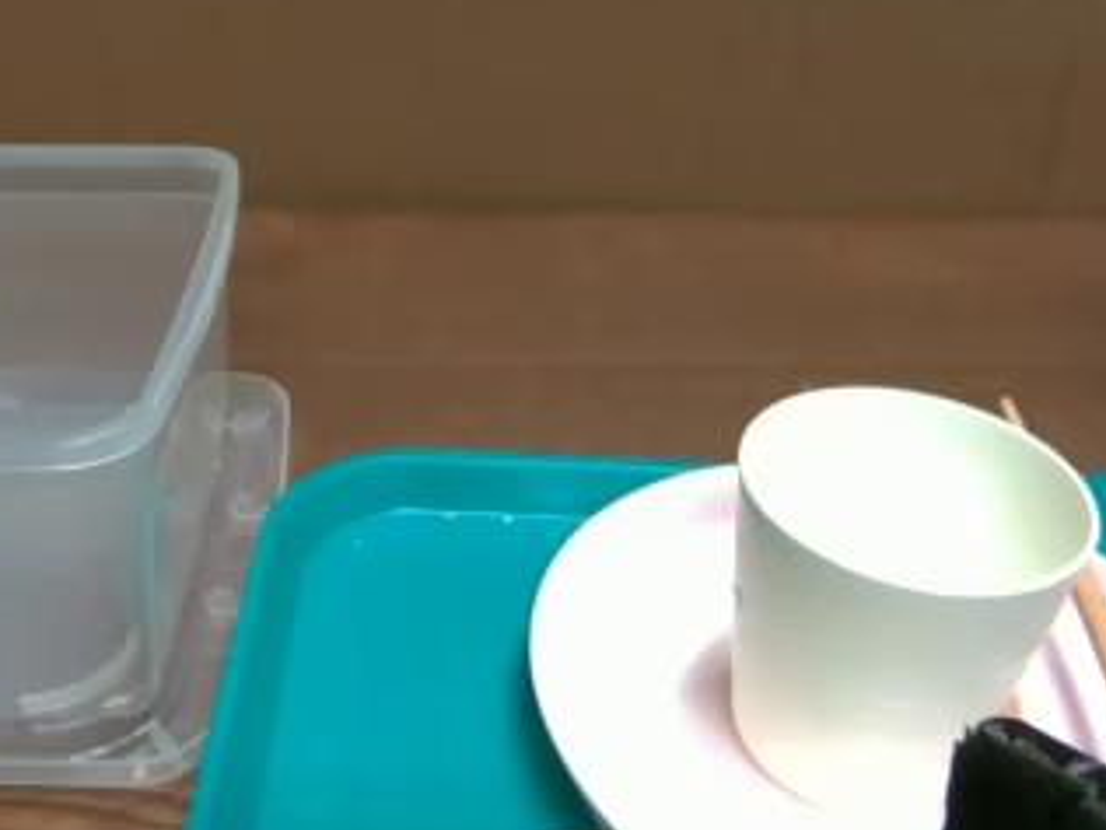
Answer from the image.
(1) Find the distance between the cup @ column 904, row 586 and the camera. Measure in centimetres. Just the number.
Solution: 22.6
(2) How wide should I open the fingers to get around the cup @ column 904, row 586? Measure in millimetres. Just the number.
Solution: 66
